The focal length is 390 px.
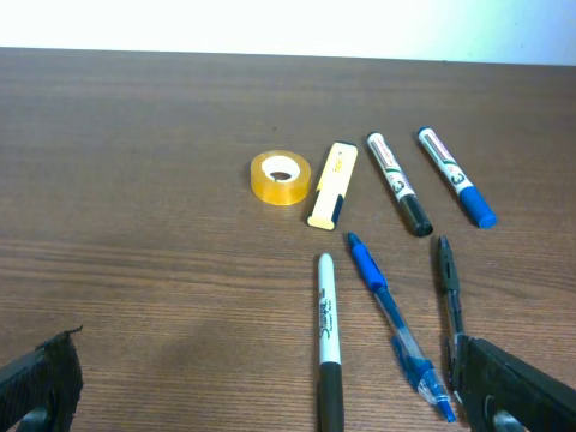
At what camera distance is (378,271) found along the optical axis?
280 millimetres

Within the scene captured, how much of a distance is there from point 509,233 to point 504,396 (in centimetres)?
28.9

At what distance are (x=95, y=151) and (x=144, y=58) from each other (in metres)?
0.233

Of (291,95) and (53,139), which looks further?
(291,95)

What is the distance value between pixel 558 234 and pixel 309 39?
0.408 metres

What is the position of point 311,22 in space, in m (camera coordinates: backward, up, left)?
(-0.549, 0.274, -0.033)

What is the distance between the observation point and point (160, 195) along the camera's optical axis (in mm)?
340

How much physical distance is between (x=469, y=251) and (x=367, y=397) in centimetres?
15.1

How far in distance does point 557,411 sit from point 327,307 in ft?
0.633

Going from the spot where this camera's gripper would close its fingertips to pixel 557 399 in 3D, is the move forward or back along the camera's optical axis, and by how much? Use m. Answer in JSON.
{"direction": "back", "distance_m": 0.029}

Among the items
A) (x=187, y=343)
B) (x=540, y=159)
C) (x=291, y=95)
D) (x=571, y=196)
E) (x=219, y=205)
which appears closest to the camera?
(x=187, y=343)

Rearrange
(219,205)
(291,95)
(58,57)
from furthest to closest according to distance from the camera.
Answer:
(58,57) > (291,95) > (219,205)

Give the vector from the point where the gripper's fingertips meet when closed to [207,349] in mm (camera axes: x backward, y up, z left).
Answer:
(-146, -49, 46)

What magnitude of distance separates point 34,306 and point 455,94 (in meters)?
0.513

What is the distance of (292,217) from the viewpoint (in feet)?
1.075

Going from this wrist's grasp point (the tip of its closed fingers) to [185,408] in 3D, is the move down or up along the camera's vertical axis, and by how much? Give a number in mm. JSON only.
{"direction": "down", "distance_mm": 73}

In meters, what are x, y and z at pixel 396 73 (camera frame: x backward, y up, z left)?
(-0.544, 0.197, -0.150)

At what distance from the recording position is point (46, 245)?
291 mm

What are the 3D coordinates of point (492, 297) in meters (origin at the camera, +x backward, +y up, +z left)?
(-0.282, -0.058, -0.145)

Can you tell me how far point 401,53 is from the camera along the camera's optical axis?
0.580m

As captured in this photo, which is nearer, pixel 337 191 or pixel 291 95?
pixel 337 191

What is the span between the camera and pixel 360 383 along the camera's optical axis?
23.2 centimetres

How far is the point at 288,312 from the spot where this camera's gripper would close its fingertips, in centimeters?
17.0

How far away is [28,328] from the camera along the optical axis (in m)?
0.241

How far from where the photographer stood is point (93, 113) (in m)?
0.433

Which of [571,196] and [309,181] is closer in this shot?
[309,181]

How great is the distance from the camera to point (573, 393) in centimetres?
6.8
